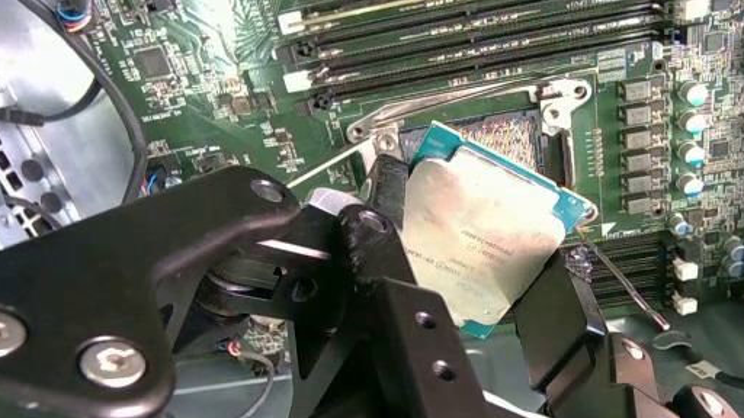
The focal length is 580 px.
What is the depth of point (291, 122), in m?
0.243
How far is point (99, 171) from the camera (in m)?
0.267
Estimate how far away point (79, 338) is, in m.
0.063
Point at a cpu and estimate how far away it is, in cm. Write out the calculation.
Position in the image: (484, 231)
Edge pixels: (405, 201), (539, 271)
Span in the image = sqrt((539 - 405)**2 + (271 - 201)**2) = 151 px
Actual span ~ 3.9 cm
Distance from the camera = focal length * actual span / span in the image = 580 * 3.9 / 151 = 15.0 cm
